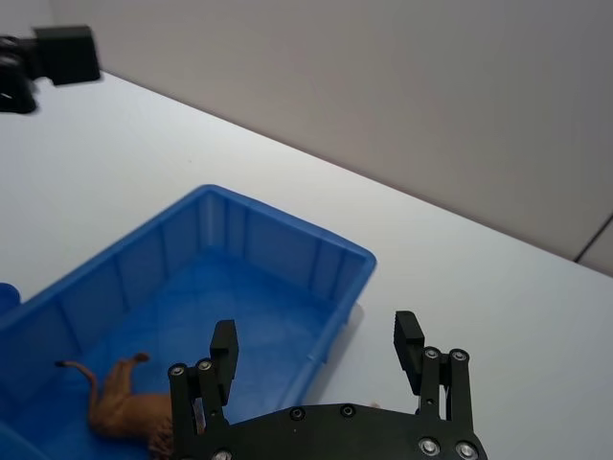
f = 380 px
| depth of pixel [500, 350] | 35.3 centimetres |
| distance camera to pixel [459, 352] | 15.2 centimetres |
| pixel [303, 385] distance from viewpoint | 22.1 centimetres |
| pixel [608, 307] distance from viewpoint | 41.4 centimetres |
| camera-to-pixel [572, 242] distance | 46.5 centimetres |
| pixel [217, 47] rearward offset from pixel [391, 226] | 10.5 centimetres |
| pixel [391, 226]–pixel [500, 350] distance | 18.6 centimetres |
